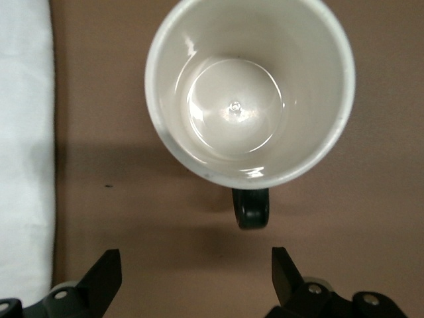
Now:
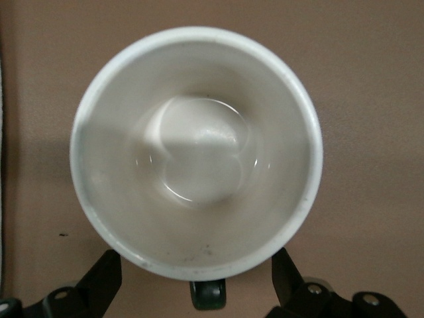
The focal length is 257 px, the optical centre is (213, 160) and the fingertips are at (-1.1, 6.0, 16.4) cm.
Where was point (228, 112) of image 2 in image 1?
[257, 71]
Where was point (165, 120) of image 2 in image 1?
[200, 78]
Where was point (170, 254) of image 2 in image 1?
[226, 169]
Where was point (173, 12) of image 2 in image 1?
out of view
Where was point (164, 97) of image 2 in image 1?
[203, 56]
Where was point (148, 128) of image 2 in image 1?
[186, 85]
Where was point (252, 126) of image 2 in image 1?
[279, 84]
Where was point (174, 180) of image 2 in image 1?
[209, 133]
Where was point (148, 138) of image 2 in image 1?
[187, 94]
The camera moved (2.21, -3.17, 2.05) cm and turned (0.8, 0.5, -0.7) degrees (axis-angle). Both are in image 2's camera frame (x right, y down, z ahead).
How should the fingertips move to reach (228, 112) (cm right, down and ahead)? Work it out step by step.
Match in image 1: (257, 71)
Lens distortion: small
Corrected for the turn = (257, 71) rotated by (-0.8, -0.5, 0.7) degrees = (256, 76)
Shift in y = 76 − 112 = -36 px
Pixels from centre = 76 − 160 = -84 px
Depth = (focal length × move down − pixels from centre × move ahead) / shift = (257 × (-3.17) − (-84) × 2.05) / (-36) = (-814.69 − (-172.2)) / (-36) = -642.49 / (-36) = 17.8 cm
Right of the camera = (x − centre x) × depth / focal length = (228 − 213) × 17.8 / 257 = 1.0 cm
Down from the camera = (y − centre y) × depth / focal length = (112 − 160) × 17.8 / 257 = -3.3 cm
From the fingertips = (right, down, depth) − fingertips = (1.0, -3.3, 17.8) − (-1.1, 6.0, 16.4) = (2.1, -9.3, 1.4) cm
If I closed now, would that point be between the fingertips? no
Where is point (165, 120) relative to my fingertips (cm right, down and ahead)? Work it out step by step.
Match in image 1: (200, 78)
Lens distortion: small
Corrected for the turn = (200, 78) rotated by (-0.8, -0.5, 0.7) degrees = (199, 82)
Shift in y = 82 − 120 = -38 px
Pixels from centre = 82 − 160 = -78 px
Depth = (focal length × move down − pixels from centre × move ahead) / shift = (257 × (-3.17) − (-78) × 2.05) / (-38) = (-814.69 − (-159.9)) / (-38) = -654.79 / (-38) = 17.2 cm
Right of the camera = (x − centre x) × depth / focal length = (165 − 213) × 17.2 / 257 = -3.2 cm
Down from the camera = (y − centre y) × depth / focal length = (120 − 160) × 17.2 / 257 = -2.7 cm
From the fingertips = (right, down, depth) − fingertips = (-3.2, -2.7, 17.2) − (-1.1, 6.0, 16.4) = (-2.1, -8.7, 0.8) cm
If I closed now, would that point be between the fingertips? no
